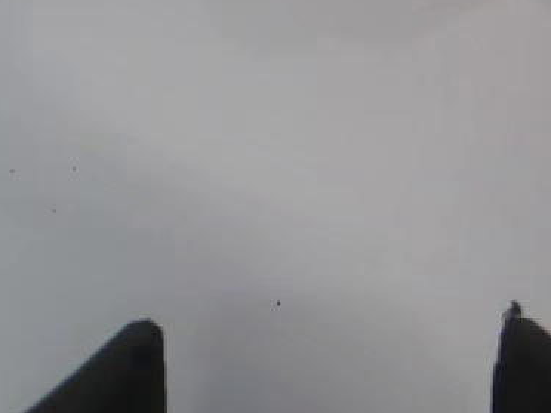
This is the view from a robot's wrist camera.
<question>What depth would a depth sensor at the camera report for the spot at x=163, y=147 in millimetres? Reply in plain English.</question>
<answer>The spot at x=163, y=147 sits 288 mm from the camera.</answer>
<question>Depth to the spot at x=365, y=191, please. In millimetres, please. Reply in plain English.</question>
<answer>The depth of the spot at x=365, y=191 is 300 mm.</answer>
<question>How far away does the spot at x=177, y=212 sit from the point where this was shot in millimetres? Reply in plain English.</question>
<answer>The spot at x=177, y=212 is at a depth of 291 mm.</answer>
<question>what's the real distance the spot at x=71, y=244 to the spot at x=203, y=22
In millimetres, please. Reply in plain English.</question>
<answer>Taking depth into account, the spot at x=71, y=244 and the spot at x=203, y=22 are 100 mm apart.</answer>
